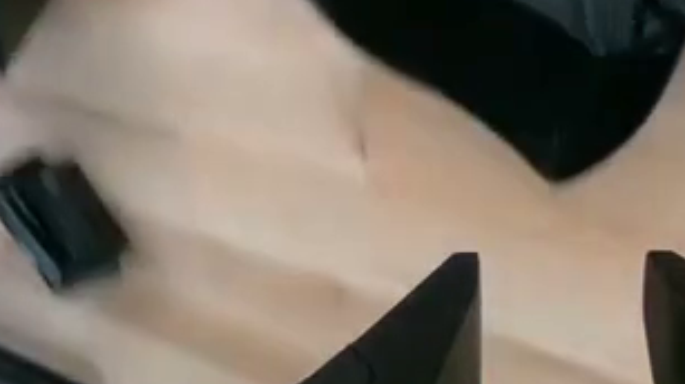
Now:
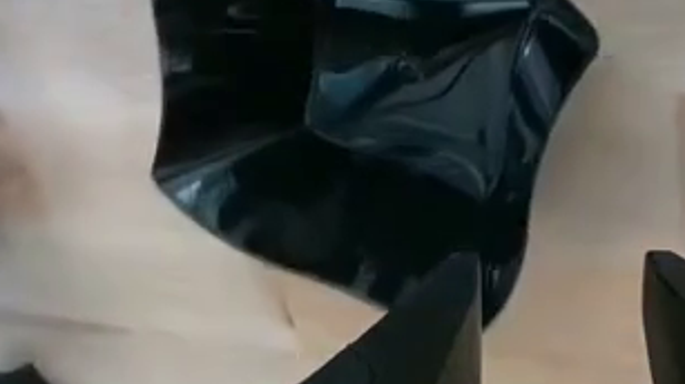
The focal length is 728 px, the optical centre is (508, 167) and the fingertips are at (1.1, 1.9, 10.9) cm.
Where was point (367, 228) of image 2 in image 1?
[480, 68]
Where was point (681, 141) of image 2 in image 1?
out of view
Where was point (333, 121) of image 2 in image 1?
out of view
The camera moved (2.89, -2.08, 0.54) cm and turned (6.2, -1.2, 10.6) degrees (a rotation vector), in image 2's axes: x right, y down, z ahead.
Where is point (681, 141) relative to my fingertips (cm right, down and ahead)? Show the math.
Same point in image 1: out of view, so can't triangulate
Estimated depth: about 15.8 cm
Right of the camera = (x - centre x) * depth / focal length = (681 - 508) * 15.8 / 728 = 3.8 cm
Down from the camera = (y - centre y) * depth / focal length = (141 - 167) * 15.8 / 728 = -0.6 cm
From the fingertips = (right, down, depth) - fingertips = (3.8, -0.6, 15.8) - (1.1, 1.9, 10.9) = (2.7, -2.5, 4.9) cm
Between the fingers? no
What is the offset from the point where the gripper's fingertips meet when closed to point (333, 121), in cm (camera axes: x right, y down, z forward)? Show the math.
Same point in image 1: out of view, so can't triangulate
Estimated depth: about 16.3 cm
Right of the camera = (x - centre x) * depth / focal length = (333 - 508) * 16.3 / 728 = -3.9 cm
Down from the camera = (y - centre y) * depth / focal length = (121 - 167) * 16.3 / 728 = -1.0 cm
From the fingertips = (right, down, depth) - fingertips = (-3.9, -1.0, 16.3) - (1.1, 1.9, 10.9) = (-5.0, -2.9, 5.4) cm
Between the fingers? no
